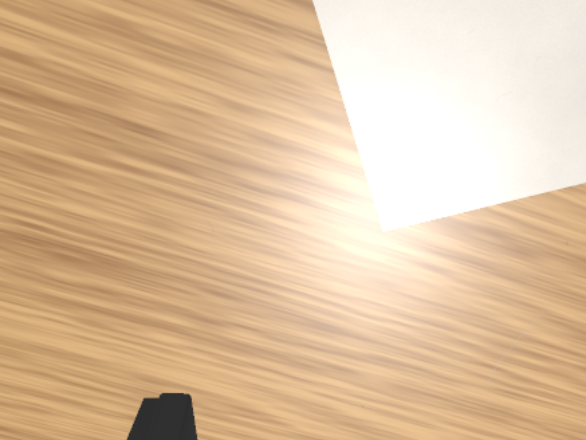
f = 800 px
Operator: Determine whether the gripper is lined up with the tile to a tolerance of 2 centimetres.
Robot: Nope
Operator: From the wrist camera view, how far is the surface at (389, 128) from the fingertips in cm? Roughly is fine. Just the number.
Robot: 19
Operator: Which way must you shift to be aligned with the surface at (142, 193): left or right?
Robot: left
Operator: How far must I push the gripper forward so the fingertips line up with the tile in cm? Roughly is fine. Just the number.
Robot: 18
